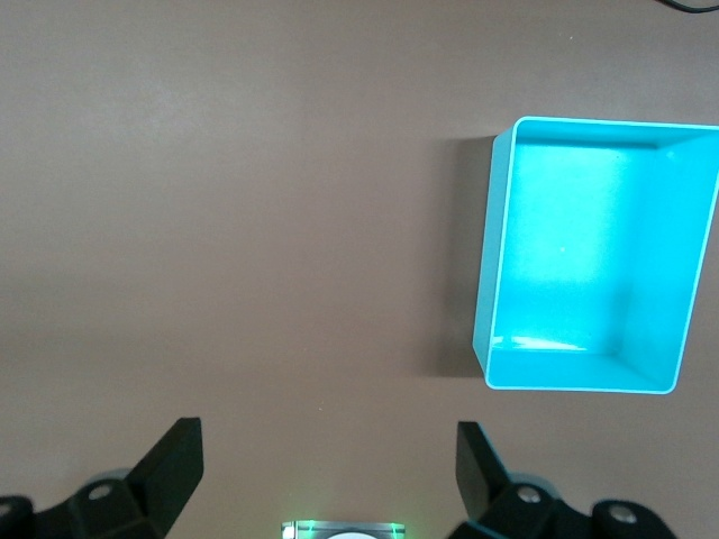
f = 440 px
point (694, 99) camera distance (millimetres) ... 565
Euclidean point (410, 509)–point (193, 90) (millimetres) ... 698
lens-to-point (470, 194) distance (millimetres) ... 588
point (193, 90) or point (410, 509) in front ... point (193, 90)
